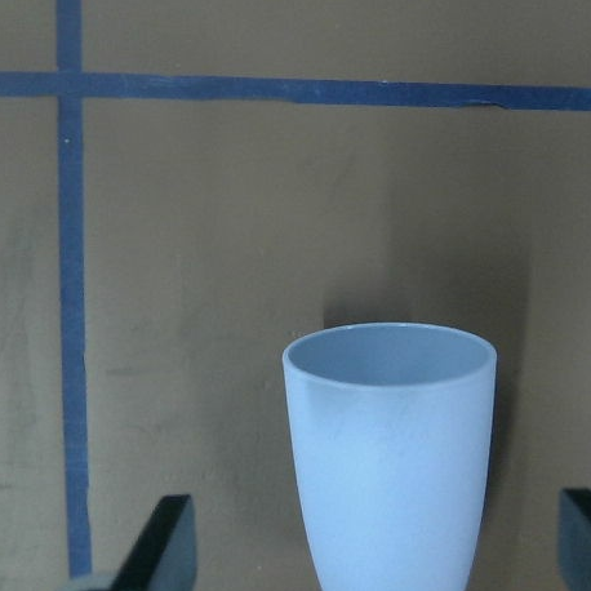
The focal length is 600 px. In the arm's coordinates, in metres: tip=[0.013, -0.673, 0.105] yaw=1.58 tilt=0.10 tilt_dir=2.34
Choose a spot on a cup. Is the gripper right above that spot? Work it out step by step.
Cup: pixel (392, 398)
Spot straight below the gripper: (354, 455)
Offset right in the image ~ 0.012 m
Offset up in the image ~ 0.021 m
Image right, in the arm's axes = (cos(yaw), sin(yaw)) = (cos(1.58), sin(1.58)) = (-0.009, 1.000)
Image up, in the arm's axes = (-sin(yaw), cos(yaw)) = (-1.000, -0.009)
Move = offset right * image right + offset up * image up = 0.012 * (-0.009, 1.000) + 0.021 * (-1.000, -0.009) = (-0.021, 0.012) m
Goal = tip + move = (0.013, -0.673) + (-0.021, 0.012) = (-0.008, -0.661) m
Distance to move = sqrt((-0.021)**2 + 0.012**2) = 0.024 m
Lined up (within 0.02 m)? 0.024 >= 0.02, so no
